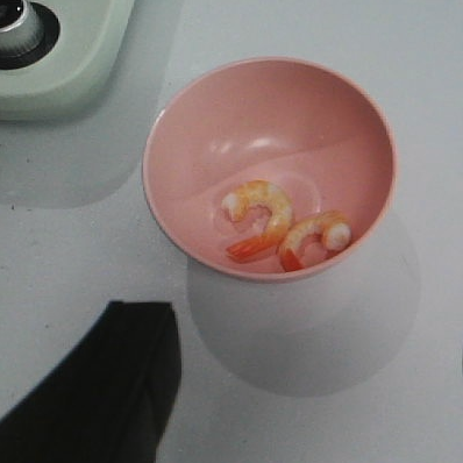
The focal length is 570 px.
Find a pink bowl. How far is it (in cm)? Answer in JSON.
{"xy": [282, 121], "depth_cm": 35.5}
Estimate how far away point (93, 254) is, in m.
0.340
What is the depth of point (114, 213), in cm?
35.2
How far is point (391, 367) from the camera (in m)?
0.316
